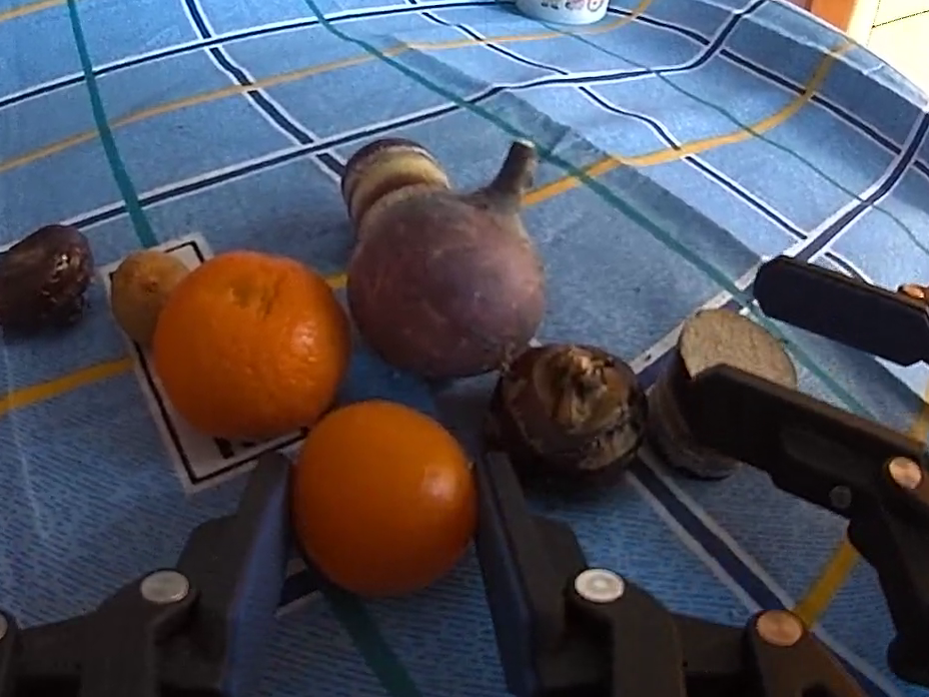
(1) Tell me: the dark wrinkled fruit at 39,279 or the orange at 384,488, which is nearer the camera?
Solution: the orange
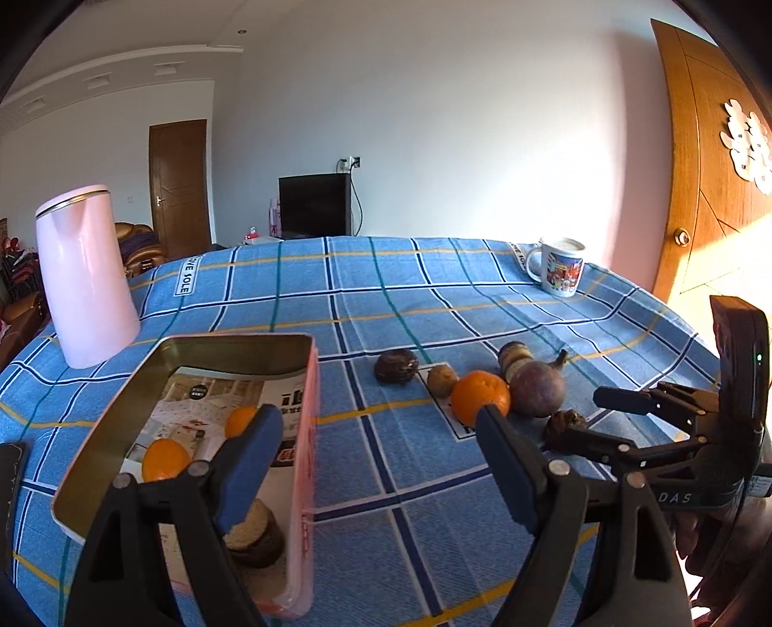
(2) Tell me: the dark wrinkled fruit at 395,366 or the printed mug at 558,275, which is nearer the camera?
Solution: the dark wrinkled fruit
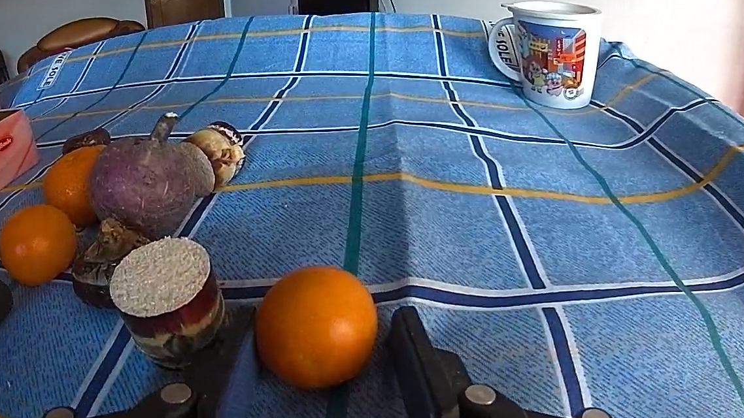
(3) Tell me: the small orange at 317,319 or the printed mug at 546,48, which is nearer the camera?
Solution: the small orange
